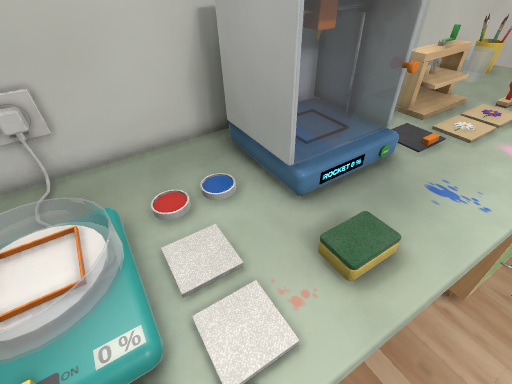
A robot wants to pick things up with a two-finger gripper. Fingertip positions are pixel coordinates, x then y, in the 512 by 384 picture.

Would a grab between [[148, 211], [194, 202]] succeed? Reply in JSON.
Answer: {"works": true}

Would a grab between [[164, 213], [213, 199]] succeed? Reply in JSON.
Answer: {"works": false, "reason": "finger_hits_object"}

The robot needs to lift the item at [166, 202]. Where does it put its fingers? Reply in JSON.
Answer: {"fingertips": [[146, 213], [195, 199]]}

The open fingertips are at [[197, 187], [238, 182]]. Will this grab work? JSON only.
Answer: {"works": true}

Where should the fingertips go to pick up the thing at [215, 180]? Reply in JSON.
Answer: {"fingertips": [[195, 191], [241, 184]]}

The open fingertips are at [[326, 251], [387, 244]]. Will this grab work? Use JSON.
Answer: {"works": false, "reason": "too_narrow"}

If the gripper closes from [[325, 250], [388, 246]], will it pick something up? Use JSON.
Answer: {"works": false, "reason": "too_narrow"}

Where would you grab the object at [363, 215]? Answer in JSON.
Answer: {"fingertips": [[313, 241], [369, 282]]}

